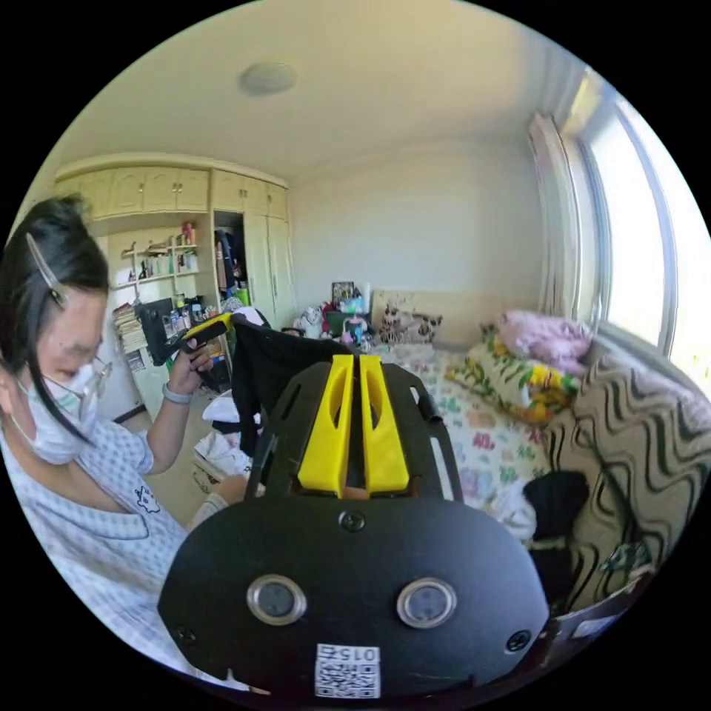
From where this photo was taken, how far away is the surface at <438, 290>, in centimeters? Estimated at 216.8 cm.
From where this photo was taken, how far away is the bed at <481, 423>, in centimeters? Estimated at 108.7 cm.
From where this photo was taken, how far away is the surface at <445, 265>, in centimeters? Estimated at 205.8 cm.
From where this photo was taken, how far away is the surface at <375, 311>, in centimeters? Estimated at 245.6 cm.
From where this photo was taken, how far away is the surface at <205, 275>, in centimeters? Estimated at 198.5 cm.
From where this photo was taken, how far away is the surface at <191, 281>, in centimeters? Estimated at 204.6 cm.
